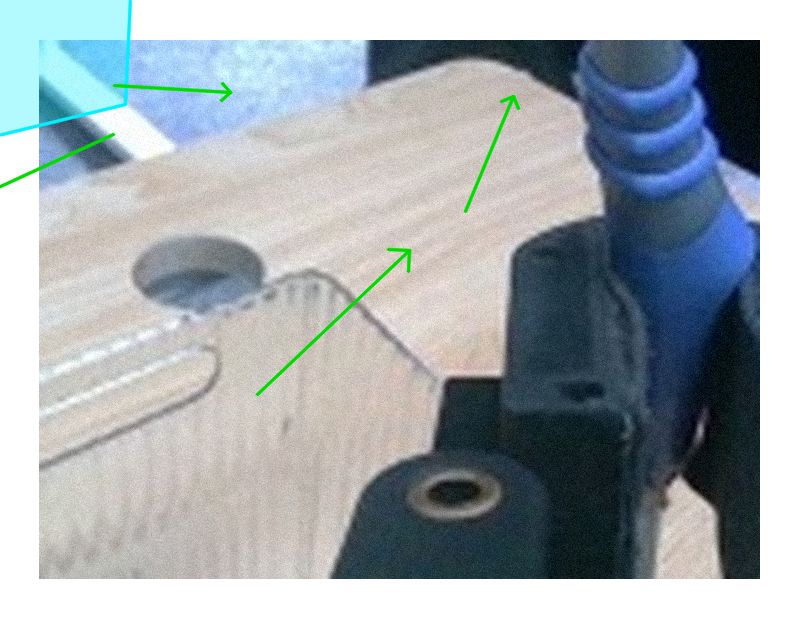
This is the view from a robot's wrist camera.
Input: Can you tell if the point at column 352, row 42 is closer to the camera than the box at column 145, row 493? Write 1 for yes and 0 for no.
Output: 0
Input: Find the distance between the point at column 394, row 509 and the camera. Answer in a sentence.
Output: The distance between the camera and the point at column 394, row 509 comes out to 2.9 in.
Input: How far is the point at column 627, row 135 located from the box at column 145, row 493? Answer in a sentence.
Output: The point at column 627, row 135 and the box at column 145, row 493 are 7.9 in apart.
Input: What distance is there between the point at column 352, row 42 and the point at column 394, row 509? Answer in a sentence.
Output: The segment joining the point at column 352, row 42 and the point at column 394, row 509 has a length of 80.8 in.
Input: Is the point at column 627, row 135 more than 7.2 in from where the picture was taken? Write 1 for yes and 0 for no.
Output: 0
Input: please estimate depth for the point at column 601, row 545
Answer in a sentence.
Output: From the look of it, the point at column 601, row 545 is 3.2 in from the camera.
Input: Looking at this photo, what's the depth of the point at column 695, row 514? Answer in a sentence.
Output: In camera coordinates, the point at column 695, row 514 has a depth of 14.7 in.
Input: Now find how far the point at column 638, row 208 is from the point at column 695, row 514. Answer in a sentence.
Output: The actual distance between the point at column 695, row 514 and the point at column 638, row 208 is close to 11.9 in.
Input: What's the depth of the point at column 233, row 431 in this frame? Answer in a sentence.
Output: The depth of the point at column 233, row 431 is 10.8 in.
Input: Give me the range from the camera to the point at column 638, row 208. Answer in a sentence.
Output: The depth at the point at column 638, row 208 is 3.6 in.
